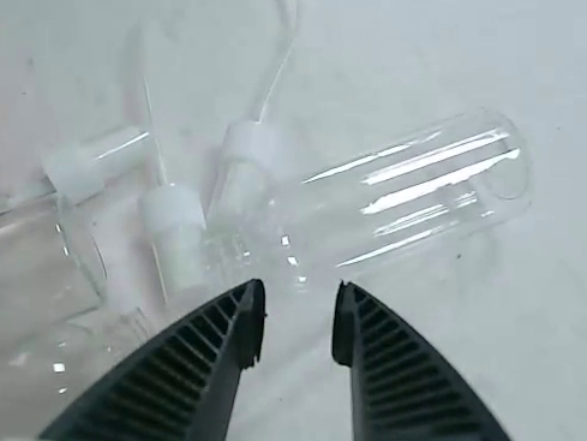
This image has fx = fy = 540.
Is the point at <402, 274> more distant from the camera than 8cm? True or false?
true
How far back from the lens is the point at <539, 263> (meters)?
approximately 0.207m
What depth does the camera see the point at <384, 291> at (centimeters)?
approximately 20.3cm
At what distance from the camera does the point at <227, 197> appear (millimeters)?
approximately 208mm
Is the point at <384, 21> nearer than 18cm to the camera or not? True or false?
false
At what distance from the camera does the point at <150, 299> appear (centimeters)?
approximately 20.3cm
